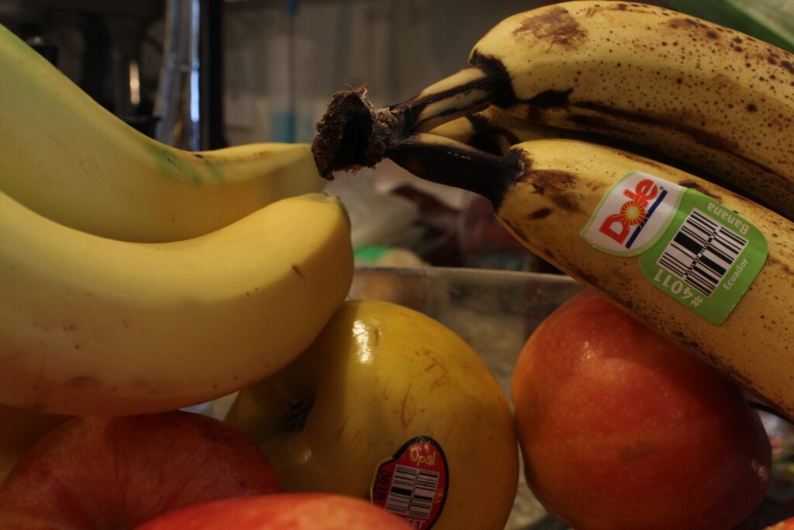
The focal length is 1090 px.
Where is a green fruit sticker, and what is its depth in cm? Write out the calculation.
Position in the image: (680, 241)
Endpoints: (603, 199), (751, 283)
Apparent span = √((751 - 603)² + (283 - 199)²) = 170 px
Real span ≈ 3.6 cm
Depth = focal length × real span / apparent span = 1090 × 3.6 / 170 = 23.1 cm
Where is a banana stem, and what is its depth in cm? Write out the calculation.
Position in the image: (399, 122)
Endpoints: (312, 150), (507, 77)
Apparent span = √((507 - 312)² + (150 - 77)²) = 208 px
Real span ≈ 4.5 cm
Depth = focal length × real span / apparent span = 1090 × 4.5 / 208 = 23.6 cm
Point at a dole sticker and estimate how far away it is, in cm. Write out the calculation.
Position in the image: (633, 214)
Endpoints: (592, 244), (674, 184)
Apparent span = √((674 - 592)² + (244 - 184)²) = 102 px
Real span ≈ 2.2 cm
Depth = focal length × real span / apparent span = 1090 × 2.2 / 102 = 23.5 cm
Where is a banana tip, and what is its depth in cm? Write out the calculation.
Position in the image: (351, 133)
Endpoints: (322, 176), (371, 103)
Apparent span = √((371 - 322)² + (176 - 103)²) = 88 px
Real span ≈ 1.9 cm
Depth = focal length × real span / apparent span = 1090 × 1.9 / 88 = 23.5 cm
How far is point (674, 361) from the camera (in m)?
0.253
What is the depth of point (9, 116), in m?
0.205
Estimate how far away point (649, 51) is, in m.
0.243
